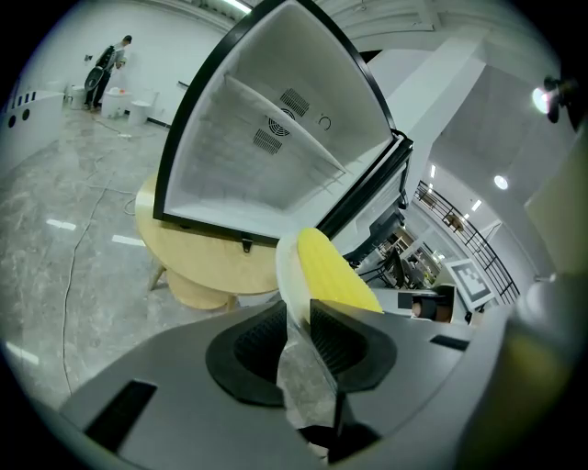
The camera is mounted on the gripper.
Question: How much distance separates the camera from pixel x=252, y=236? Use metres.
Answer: 0.347 m

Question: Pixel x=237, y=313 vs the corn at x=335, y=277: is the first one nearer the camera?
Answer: yes

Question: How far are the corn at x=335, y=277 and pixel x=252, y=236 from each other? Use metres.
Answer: 0.272 m

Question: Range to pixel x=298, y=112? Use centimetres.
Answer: 33.5 cm

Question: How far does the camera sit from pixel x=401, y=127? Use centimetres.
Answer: 37.0 cm

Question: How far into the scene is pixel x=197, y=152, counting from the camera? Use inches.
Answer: 12.1 in

